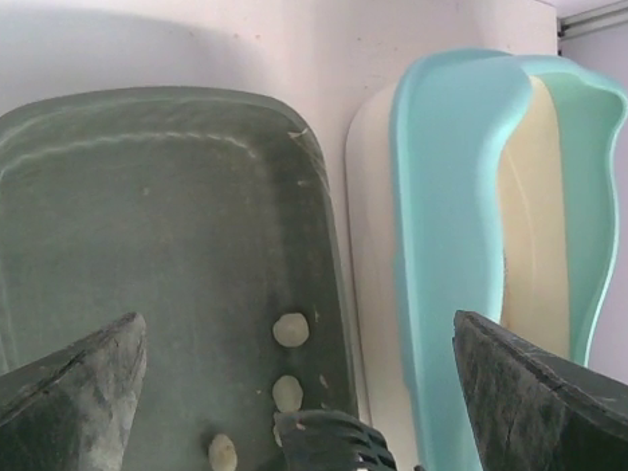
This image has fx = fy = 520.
<question>Looking at this frame, should the TCP go left to align with the dark grey tray seen at 172,204? Reply YES or NO.</question>
<answer>YES</answer>
<question>Would the dark grey tray seen at 172,204 remain out ahead of the end effector after it moves 10 centimetres forward? Reply YES or NO.</question>
<answer>YES</answer>
